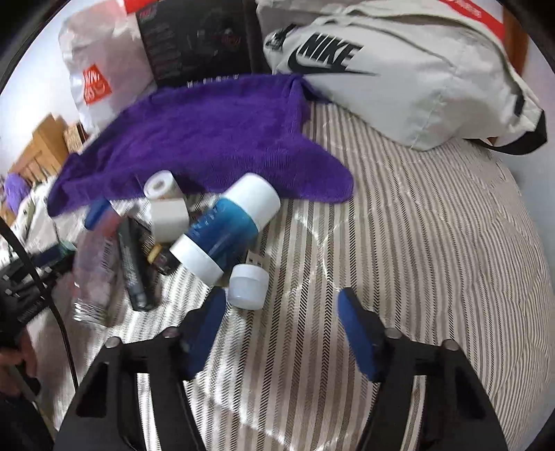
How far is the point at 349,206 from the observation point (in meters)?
0.162

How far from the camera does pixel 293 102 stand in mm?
196

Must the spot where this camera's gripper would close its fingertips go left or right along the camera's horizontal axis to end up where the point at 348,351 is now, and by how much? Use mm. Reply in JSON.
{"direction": "right", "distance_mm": 38}

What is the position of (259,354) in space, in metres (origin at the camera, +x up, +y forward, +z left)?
(-0.071, 0.113, 0.014)

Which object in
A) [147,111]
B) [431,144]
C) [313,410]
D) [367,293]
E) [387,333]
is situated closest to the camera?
[387,333]

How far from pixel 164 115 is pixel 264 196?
0.948ft

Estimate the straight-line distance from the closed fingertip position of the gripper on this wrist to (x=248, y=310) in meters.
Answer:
0.025

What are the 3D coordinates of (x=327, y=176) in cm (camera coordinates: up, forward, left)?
(4.4, 15.4, -3.4)

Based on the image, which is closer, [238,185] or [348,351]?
[348,351]

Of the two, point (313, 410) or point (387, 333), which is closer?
point (387, 333)

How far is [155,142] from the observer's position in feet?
0.761

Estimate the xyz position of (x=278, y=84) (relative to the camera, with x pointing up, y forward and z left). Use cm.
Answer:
(21.5, 25.0, 0.6)

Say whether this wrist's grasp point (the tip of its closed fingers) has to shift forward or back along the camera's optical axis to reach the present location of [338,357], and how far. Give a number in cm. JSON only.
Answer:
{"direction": "back", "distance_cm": 2.1}

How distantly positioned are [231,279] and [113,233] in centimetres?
14.0

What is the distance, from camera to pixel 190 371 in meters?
0.060

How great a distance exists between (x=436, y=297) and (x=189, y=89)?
16.12 inches

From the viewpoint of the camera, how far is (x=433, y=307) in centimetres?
11.6

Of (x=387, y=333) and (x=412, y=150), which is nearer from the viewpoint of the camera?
(x=387, y=333)

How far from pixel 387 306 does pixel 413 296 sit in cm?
2.2

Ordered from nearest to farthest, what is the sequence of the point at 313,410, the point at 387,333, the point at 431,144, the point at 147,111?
the point at 387,333 < the point at 313,410 < the point at 431,144 < the point at 147,111

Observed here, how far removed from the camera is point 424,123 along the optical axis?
16.4cm

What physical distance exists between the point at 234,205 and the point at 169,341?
0.286ft

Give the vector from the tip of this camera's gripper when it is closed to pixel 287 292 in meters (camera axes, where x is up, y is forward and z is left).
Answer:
(0.000, 0.003, -0.002)

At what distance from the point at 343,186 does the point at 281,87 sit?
0.198 m

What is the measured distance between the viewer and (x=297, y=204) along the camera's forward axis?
6.54 inches

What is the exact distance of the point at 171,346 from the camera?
2.46 inches

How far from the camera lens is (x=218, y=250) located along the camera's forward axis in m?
0.121
